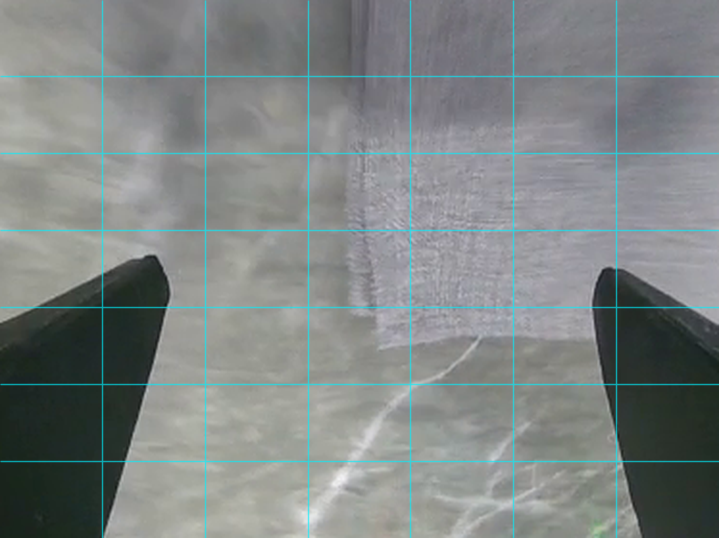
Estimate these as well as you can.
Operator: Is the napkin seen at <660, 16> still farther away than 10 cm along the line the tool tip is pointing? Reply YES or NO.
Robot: NO
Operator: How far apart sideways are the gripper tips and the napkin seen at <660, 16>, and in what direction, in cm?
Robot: right by 6
